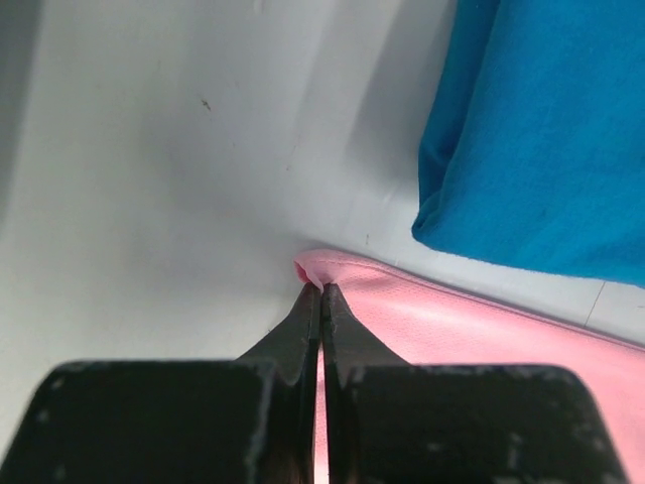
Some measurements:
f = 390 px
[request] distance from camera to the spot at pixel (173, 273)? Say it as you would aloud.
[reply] fourteen centimetres
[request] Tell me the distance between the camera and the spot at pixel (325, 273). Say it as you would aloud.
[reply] fifteen centimetres
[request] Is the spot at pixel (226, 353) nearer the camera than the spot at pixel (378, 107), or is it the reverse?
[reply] the spot at pixel (378, 107)
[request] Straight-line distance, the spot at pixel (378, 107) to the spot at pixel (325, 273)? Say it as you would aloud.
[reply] six centimetres
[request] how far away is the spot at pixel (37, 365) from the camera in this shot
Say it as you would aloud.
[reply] fifteen centimetres
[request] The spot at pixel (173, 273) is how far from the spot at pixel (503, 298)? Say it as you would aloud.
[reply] thirteen centimetres
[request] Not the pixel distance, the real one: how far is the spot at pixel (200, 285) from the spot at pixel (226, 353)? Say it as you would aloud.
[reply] three centimetres
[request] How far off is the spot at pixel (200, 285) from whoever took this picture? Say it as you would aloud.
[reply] fifteen centimetres
